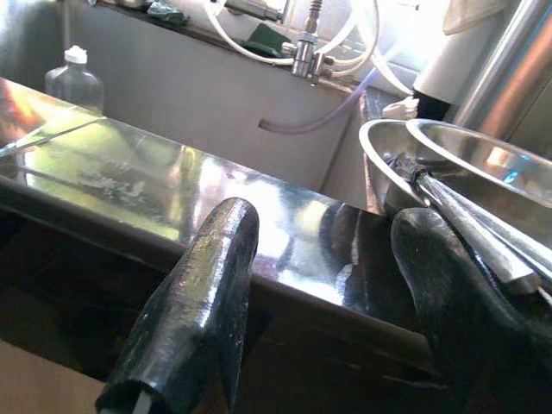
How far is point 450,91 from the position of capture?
450 millimetres

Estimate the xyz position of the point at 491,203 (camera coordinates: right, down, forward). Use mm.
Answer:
(104, 0, 163)

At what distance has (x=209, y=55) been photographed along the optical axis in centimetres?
58.0

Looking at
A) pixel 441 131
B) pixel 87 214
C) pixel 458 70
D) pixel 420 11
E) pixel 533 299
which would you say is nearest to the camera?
pixel 533 299

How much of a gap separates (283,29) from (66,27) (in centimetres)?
37.8

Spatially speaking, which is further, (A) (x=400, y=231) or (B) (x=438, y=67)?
(B) (x=438, y=67)

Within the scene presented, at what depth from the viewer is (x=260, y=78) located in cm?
57.9

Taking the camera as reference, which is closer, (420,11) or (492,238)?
(492,238)

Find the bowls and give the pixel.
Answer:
(465, 155)

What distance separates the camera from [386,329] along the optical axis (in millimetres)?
117

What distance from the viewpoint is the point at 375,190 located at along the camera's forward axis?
17.1 cm

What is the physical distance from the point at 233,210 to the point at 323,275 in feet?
0.188

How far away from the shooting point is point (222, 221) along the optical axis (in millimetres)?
83

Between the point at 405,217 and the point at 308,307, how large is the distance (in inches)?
1.90

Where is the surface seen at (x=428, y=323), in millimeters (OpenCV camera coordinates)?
(35, 28, 79)

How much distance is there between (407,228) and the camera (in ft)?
0.296

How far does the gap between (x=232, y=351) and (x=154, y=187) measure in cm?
9.2

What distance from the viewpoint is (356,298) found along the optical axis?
0.124 metres
